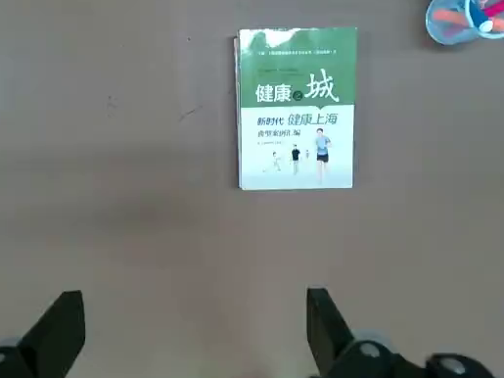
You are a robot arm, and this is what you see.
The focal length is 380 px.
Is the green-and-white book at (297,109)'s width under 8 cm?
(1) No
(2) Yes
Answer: 1
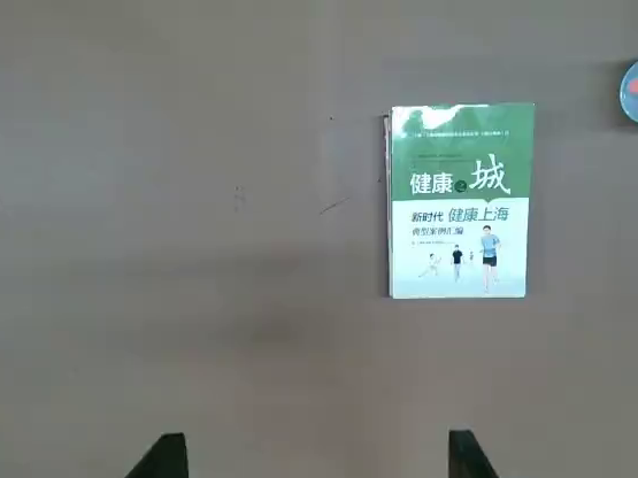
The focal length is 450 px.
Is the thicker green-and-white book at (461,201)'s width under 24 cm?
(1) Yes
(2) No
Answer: 1
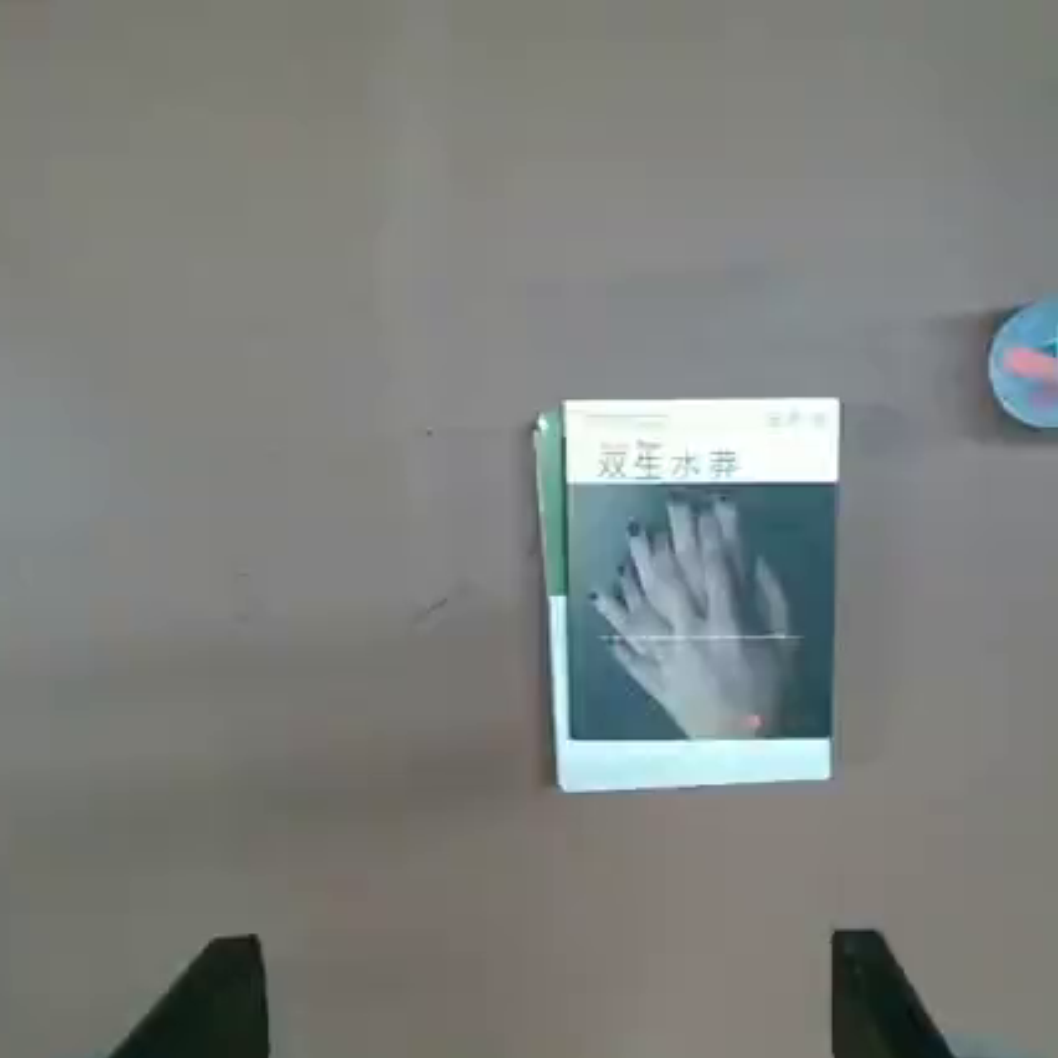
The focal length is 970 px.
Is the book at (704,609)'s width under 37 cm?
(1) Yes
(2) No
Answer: 1
